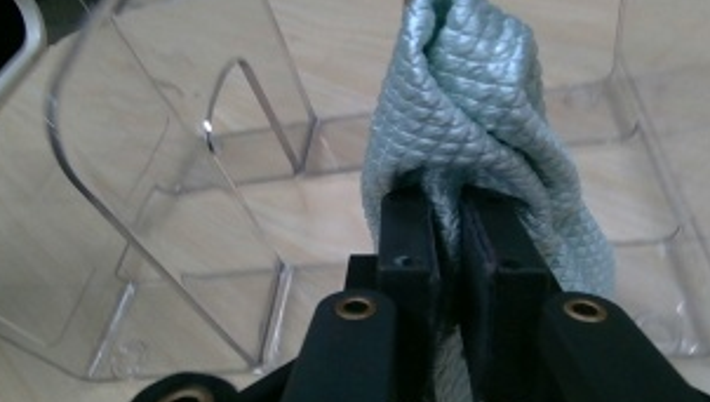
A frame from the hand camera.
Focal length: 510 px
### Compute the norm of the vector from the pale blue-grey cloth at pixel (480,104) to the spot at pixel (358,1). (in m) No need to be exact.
0.31

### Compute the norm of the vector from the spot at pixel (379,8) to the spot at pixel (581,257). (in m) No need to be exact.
0.30

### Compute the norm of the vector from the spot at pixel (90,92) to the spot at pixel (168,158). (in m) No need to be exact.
0.13

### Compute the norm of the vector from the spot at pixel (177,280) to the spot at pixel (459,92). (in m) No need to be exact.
0.19

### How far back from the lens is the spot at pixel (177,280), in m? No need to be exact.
0.24

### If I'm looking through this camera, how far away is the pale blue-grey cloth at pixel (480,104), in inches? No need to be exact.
3

